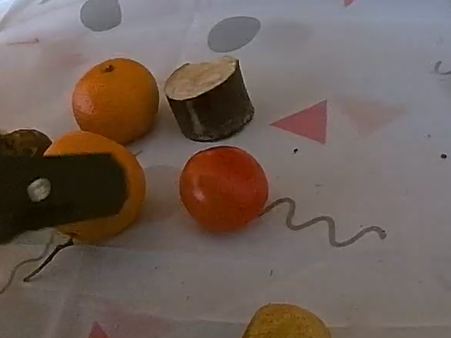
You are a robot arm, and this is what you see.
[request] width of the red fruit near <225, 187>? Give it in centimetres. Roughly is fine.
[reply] 3 cm
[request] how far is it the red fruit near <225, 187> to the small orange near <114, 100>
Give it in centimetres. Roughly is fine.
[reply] 7 cm
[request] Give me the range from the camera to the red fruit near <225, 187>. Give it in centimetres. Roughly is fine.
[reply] 15 cm
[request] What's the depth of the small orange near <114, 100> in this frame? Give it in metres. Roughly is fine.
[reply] 0.18 m
